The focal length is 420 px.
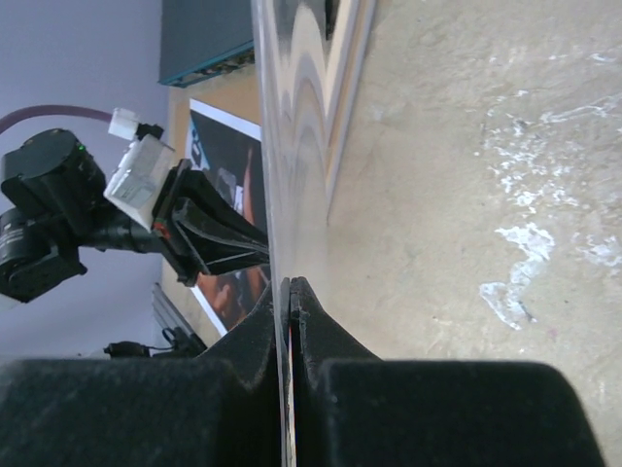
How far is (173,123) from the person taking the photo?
0.796 meters

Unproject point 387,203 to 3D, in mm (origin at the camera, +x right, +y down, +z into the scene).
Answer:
(58, -23, 329)

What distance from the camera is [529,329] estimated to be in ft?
0.781

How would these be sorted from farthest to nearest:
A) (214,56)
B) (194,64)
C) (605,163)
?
(194,64) → (214,56) → (605,163)

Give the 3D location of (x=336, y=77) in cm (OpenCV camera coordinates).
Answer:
(2.2, -13.4, 36.5)

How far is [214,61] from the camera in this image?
51.0 cm

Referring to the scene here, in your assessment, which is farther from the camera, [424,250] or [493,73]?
[424,250]

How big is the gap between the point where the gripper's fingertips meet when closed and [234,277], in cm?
41.8

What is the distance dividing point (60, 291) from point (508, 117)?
890 mm

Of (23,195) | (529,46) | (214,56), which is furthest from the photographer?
(214,56)

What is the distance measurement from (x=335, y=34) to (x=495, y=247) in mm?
224

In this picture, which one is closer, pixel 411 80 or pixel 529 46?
pixel 529 46

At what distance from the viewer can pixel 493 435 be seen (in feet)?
0.102

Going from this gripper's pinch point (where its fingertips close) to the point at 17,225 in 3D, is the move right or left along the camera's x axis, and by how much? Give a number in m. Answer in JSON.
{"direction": "left", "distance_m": 0.258}

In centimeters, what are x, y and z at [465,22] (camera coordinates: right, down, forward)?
(9.6, -13.2, 26.9)

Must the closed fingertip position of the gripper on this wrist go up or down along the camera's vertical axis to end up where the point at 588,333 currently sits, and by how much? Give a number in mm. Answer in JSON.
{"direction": "down", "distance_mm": 32}

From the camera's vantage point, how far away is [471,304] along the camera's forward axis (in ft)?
0.878

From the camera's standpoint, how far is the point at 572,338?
0.719 feet

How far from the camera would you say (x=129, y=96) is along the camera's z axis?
2.729 ft

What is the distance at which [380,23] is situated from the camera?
1.086 feet

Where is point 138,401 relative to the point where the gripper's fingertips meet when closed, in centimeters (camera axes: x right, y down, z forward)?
(-0.5, -0.5, -11.8)

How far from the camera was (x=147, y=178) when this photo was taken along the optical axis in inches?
11.74

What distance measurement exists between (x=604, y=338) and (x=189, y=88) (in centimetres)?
68.9

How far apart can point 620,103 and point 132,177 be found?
0.286 m

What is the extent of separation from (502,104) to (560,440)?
0.253 meters

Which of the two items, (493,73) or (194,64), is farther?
(194,64)

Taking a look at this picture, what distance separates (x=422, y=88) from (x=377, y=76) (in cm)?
5.0
